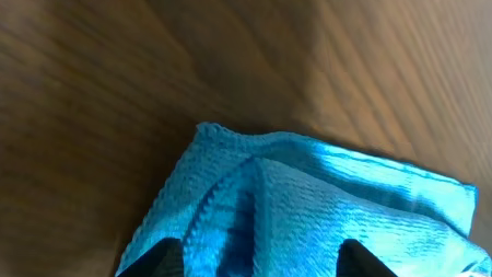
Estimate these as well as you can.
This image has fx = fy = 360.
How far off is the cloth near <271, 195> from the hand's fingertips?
Around 2.3 centimetres to the cloth near <271, 195>.

